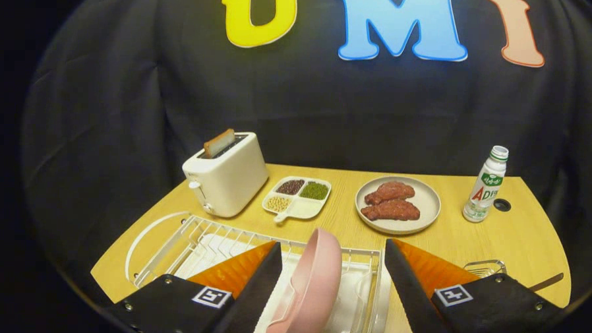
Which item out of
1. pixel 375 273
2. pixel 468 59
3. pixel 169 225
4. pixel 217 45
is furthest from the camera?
pixel 217 45

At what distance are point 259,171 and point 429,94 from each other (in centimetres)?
53.2

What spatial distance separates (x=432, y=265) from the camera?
9.1cm

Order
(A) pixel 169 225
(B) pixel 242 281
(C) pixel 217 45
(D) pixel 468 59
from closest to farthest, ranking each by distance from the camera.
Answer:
(B) pixel 242 281 < (D) pixel 468 59 < (A) pixel 169 225 < (C) pixel 217 45

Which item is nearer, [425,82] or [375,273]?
[375,273]

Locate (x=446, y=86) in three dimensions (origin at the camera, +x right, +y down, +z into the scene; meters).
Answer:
(0.389, -0.246, 0.434)

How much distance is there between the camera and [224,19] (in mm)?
532

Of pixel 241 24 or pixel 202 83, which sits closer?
pixel 241 24

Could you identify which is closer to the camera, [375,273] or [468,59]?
[375,273]

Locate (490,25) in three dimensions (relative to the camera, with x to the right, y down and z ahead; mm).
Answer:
(496, -448, 264)

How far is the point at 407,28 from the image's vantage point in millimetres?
392

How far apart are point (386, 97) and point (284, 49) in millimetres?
337

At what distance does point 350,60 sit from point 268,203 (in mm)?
481

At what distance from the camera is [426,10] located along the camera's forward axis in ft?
1.11

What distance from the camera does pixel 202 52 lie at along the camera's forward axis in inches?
24.56

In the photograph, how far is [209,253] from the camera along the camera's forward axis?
0.40 meters

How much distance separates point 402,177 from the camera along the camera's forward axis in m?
0.52

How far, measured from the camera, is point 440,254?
0.999ft

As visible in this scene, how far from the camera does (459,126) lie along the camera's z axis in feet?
1.54

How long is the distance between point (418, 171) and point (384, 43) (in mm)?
448

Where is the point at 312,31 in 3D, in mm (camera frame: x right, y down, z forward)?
(26, -427, 488)

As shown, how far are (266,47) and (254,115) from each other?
0.26m

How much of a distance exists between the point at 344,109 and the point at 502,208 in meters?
0.53
